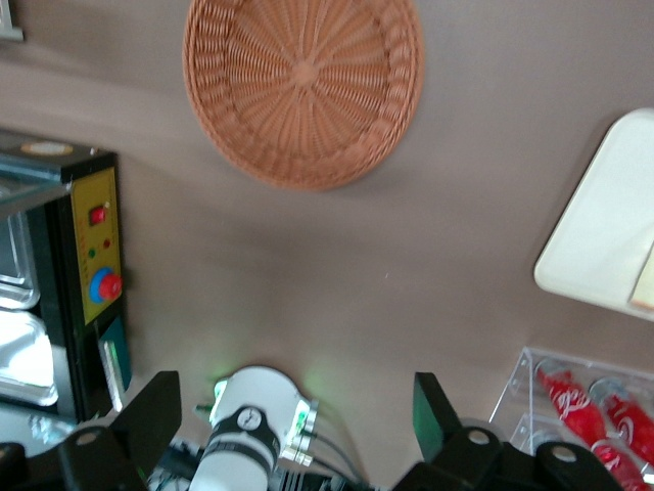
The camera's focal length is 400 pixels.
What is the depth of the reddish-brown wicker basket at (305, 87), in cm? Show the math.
Physical span ≈ 28.7 cm
Edge pixels: (189, 94), (419, 94)
Span in pixels = 419 - 189 = 230 px
Distance = focal length × physical span / span in pixels = 400 × 28.7 / 230 = 49.9 cm
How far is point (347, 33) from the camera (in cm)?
49.2
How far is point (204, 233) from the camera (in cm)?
64.4
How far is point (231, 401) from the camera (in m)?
0.678
